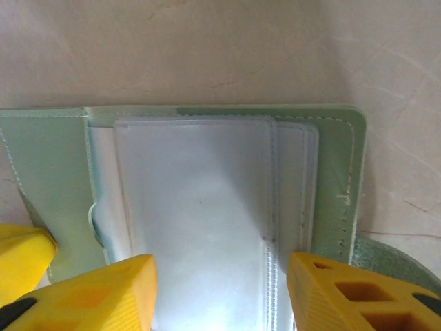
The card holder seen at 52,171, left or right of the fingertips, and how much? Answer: From here, 78 mm left.
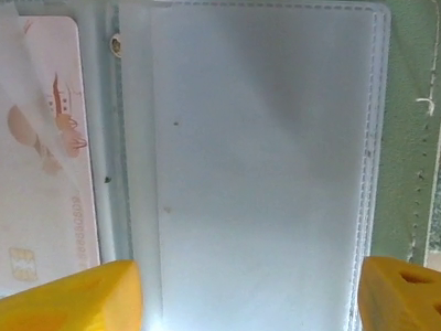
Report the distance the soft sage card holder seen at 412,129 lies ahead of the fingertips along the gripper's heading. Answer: The soft sage card holder seen at 412,129 is 15 mm ahead.
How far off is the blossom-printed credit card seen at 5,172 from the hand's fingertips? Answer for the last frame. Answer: Roughly 80 mm.
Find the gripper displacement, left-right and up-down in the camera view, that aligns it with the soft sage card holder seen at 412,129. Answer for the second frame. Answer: You'd go 35 mm right and 29 mm up.
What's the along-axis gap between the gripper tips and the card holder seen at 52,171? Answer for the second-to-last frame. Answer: The card holder seen at 52,171: 41 mm.
